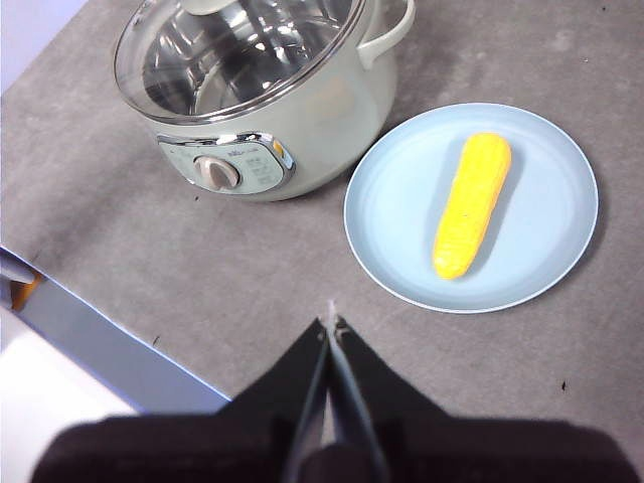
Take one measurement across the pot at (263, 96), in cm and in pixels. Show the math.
True size ≈ 23.2 cm
Edge pixels: (125, 100), (392, 100)
Size in pixels = 392 − 125 = 267 px
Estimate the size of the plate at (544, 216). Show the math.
True size ≈ 19.8 cm
Edge pixels: (344, 208), (598, 208)
Size in pixels = 598 − 344 = 254 px
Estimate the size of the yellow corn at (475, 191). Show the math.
True size ≈ 12.8 cm
Edge pixels: (448, 278), (494, 133)
Size in pixels = √((494 − 448)² + (278 − 133)²) = 152 px
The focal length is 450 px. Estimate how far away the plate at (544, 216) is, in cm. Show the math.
Depth = focal length × true size ÷ size in pixels = 450 × 19.8 ÷ 254 = 35.1 cm
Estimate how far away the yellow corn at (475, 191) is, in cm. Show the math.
Depth = focal length × true size ÷ size in pixels = 450 × 12.8 ÷ 152 = 37.9 cm
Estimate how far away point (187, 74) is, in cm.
46.7
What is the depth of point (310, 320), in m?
0.392
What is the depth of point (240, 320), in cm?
41.1
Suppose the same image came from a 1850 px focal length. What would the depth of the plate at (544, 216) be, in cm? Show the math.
Depth = focal length × true size ÷ size in pixels = 1850 × 19.8 ÷ 254 = 144.2 cm
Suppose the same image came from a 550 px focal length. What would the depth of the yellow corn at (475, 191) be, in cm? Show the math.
Depth = focal length × true size ÷ size in pixels = 550 × 12.8 ÷ 152 = 46.3 cm
